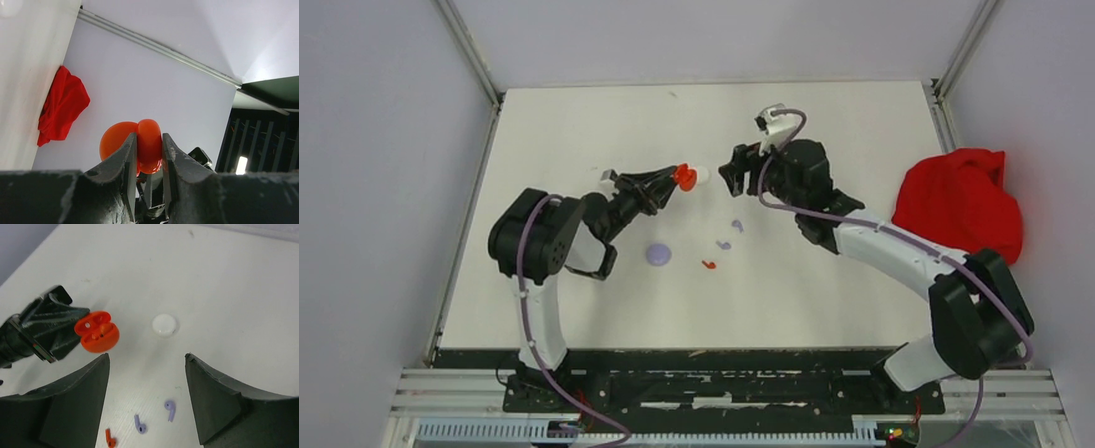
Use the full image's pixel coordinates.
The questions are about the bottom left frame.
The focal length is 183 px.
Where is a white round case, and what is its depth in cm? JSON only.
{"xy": [164, 324], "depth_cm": 35.1}
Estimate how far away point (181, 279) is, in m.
0.41
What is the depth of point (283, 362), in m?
0.30
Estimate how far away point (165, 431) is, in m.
0.29
